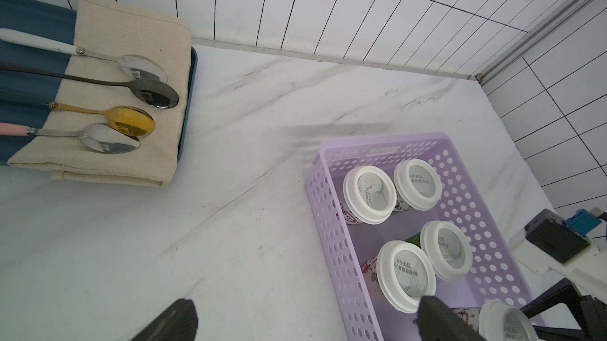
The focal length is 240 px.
**How far off are the gripper fingertips from the lilac basket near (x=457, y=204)? Reply in plain English.**
roughly 15.4in

**Quick sanity check: is the beige cloth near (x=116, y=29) closer than 30in to the end effector tips?**
yes

